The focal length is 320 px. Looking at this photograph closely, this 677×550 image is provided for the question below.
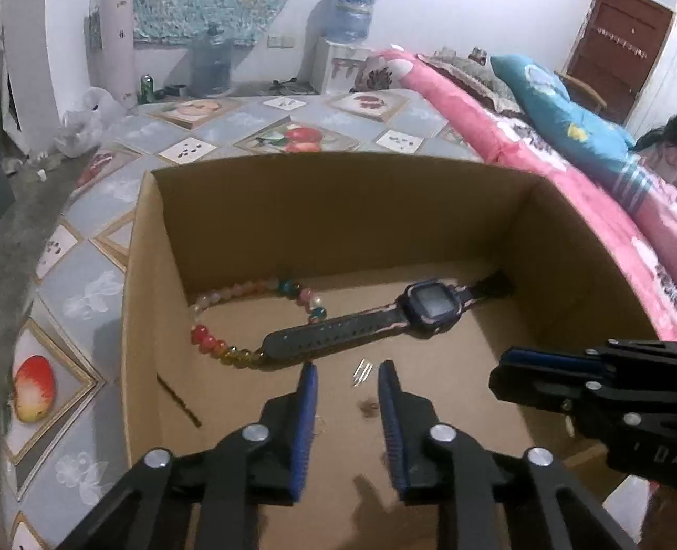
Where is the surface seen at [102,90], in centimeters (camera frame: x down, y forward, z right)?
(-100.1, 115.5, -124.1)

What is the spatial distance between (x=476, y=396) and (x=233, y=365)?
7.01 inches

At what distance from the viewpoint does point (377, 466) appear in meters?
0.17

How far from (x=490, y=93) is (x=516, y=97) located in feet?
0.38

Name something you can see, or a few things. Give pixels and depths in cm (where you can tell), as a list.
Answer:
- bed [602, 198]: 46.8 cm
- multicoloured bead bracelet [209, 343]
- open cardboard box [343, 204]: 21.0 cm
- dark purple smartwatch [426, 303]: 24.5 cm

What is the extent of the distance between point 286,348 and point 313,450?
0.225 ft

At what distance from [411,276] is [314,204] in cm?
11.7

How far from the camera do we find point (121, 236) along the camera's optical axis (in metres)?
0.25

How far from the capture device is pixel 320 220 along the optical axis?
0.702ft

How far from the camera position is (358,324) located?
227mm

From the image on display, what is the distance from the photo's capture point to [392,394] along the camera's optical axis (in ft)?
0.32

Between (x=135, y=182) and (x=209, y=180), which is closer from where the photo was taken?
(x=209, y=180)

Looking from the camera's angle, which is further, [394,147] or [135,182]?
[394,147]

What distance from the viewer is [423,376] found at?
8.67 inches

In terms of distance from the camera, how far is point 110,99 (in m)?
1.19

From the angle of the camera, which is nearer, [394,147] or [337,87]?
[394,147]

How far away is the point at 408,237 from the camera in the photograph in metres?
0.25

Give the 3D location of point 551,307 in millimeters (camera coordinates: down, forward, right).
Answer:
(26, 243, 190)
